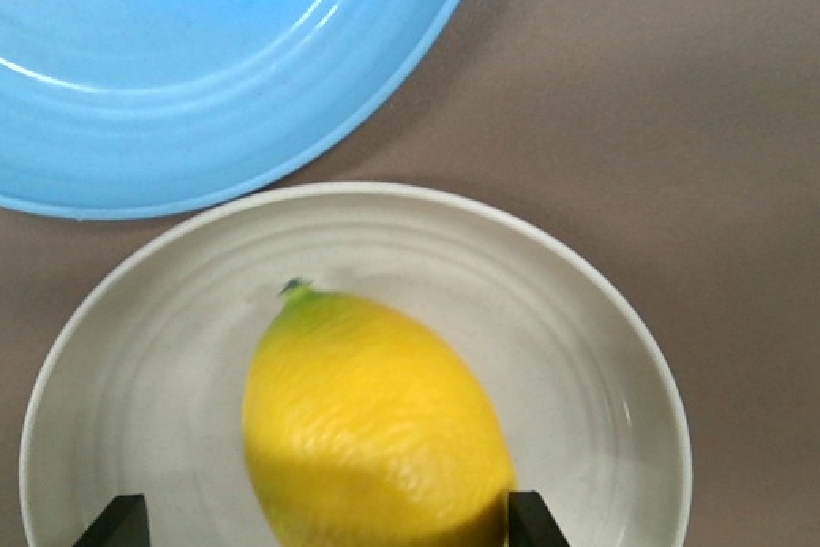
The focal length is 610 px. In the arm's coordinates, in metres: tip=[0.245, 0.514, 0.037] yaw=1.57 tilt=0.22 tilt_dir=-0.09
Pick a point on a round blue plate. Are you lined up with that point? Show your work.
Round blue plate: pixel (161, 40)
Spot straight below the gripper: (330, 501)
Gap right in the picture ≈ -0.042 m
Gap up in the picture ≈ 0.117 m
Picture right, in the arm's axes = (cos(yaw), sin(yaw)) = (cos(1.57), sin(1.57)) = (0.001, 1.000)
Picture up, in the arm's axes = (-sin(yaw), cos(yaw)) = (-1.000, 0.001)
Move = gap right * picture right + gap up * picture up = -0.042 * (0.001, 1.000) + 0.117 * (-1.000, 0.001) = (-0.117, -0.042) m
New position = tip + move = (0.245, 0.514) + (-0.117, -0.042) = (0.128, 0.472) m
Length of the move = sqrt((-0.117)^2 + (-0.042)^2) = 0.124 m
Lined up (within 0.02 m)? 0.124 >= 0.02, so no
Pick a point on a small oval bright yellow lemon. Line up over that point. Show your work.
Small oval bright yellow lemon: pixel (375, 449)
Spot straight below the gripper: (330, 501)
Gap right in the picture ≈ 0.013 m
Gap up in the picture ≈ 0.027 m
Picture right, in the arm's axes = (cos(yaw), sin(yaw)) = (cos(1.57), sin(1.57)) = (0.001, 1.000)
Picture up, in the arm's axes = (-sin(yaw), cos(yaw)) = (-1.000, 0.001)
Move = gap right * picture right + gap up * picture up = 0.013 * (0.001, 1.000) + 0.027 * (-1.000, 0.001) = (-0.027, 0.013) m
New position = tip + move = (0.245, 0.514) + (-0.027, 0.013) = (0.218, 0.527) m
Length of the move = sqrt((-0.027)^2 + 0.013^2) = 0.030 m
Lined up to begin with (within 0.02 m)? 0.030 >= 0.02, so no
